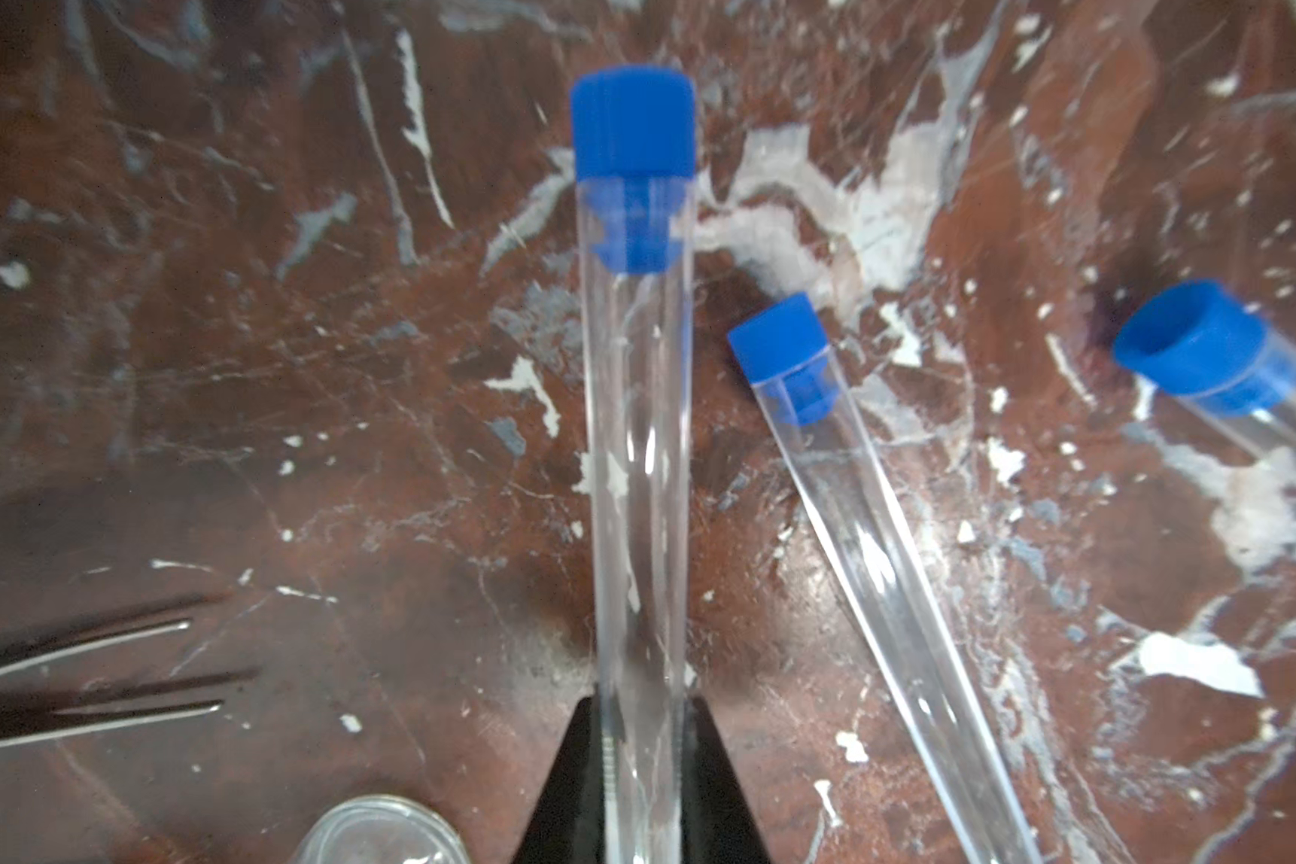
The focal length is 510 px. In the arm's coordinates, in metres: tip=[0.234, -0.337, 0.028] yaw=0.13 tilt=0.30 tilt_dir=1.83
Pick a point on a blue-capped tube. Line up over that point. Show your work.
Blue-capped tube: at (1191, 342)
Spot straight below the gripper: (639, 732)
Offset right in the picture ≈ 0.090 m
Offset up in the picture ≈ 0.067 m
Picture right, in the arm's axes = (cos(yaw), sin(yaw)) = (cos(0.13), sin(0.13)) = (0.992, 0.130)
Picture up, in the arm's axes = (-sin(yaw), cos(yaw)) = (-0.130, 0.992)
Move = offset right · picture right + offset up · picture up = 0.090 · (0.992, 0.130) + 0.067 · (-0.130, 0.992) = (0.081, 0.078) m
Target = tip + move = (0.234, -0.337) + (0.081, 0.078) = (0.315, -0.259) m
Length of the move = √(0.081² + 0.078²) = 0.112 m
Lined up before moving (within 0.02 m)? 0.112 ≥ 0.02, so no
